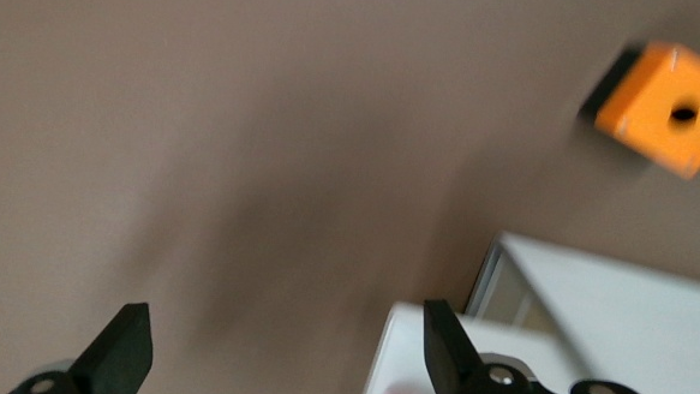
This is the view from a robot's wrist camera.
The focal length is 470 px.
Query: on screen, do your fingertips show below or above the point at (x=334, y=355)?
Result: The fingertips appear above the point at (x=334, y=355) in the picture.
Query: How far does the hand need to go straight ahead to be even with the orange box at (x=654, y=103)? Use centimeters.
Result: 20.4 centimeters along the approach axis.
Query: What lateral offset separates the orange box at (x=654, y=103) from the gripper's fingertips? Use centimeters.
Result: Probably 27.7 centimeters right.
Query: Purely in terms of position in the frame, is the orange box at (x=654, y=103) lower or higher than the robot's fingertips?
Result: The orange box at (x=654, y=103) is higher in the frame.
